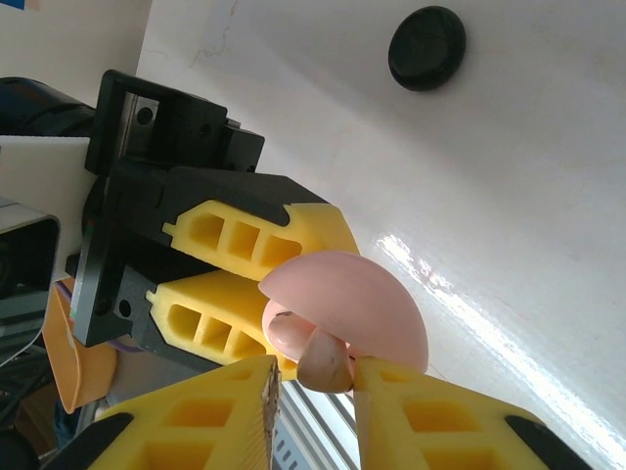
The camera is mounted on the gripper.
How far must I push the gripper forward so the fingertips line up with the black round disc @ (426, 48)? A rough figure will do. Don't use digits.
nineteen centimetres

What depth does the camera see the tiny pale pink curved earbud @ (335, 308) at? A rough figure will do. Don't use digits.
nine centimetres

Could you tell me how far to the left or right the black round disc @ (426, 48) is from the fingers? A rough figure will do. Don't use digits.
seven centimetres right

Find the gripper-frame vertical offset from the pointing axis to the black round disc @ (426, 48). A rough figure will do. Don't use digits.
seven centimetres up

